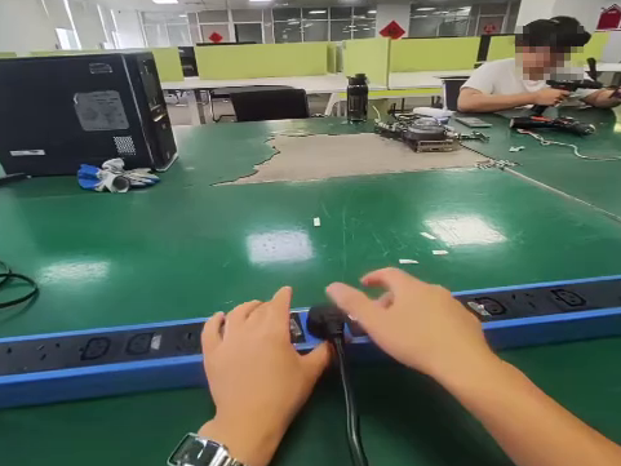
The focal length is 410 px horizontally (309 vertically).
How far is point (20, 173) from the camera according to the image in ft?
3.414

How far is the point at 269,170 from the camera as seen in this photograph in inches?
38.25

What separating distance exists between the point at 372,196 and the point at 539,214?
289 mm

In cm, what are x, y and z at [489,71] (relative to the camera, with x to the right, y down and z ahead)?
(82.0, -98.0, 177.1)

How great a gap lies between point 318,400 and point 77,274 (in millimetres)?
408

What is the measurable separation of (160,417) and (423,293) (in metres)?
0.258

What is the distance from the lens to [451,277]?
569mm

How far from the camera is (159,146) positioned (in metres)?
0.977

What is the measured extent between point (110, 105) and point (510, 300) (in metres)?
0.954

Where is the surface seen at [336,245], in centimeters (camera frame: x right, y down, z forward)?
(3.9, 2.3, 63.8)

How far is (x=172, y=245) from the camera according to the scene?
66.4 centimetres

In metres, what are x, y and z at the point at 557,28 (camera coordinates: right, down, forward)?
(1.044, -1.140, 1.613)

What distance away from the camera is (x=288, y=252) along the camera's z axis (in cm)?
61.9

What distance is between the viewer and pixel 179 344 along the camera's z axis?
1.281 ft

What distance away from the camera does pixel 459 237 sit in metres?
0.652

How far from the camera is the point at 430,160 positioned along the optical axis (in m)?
1.027
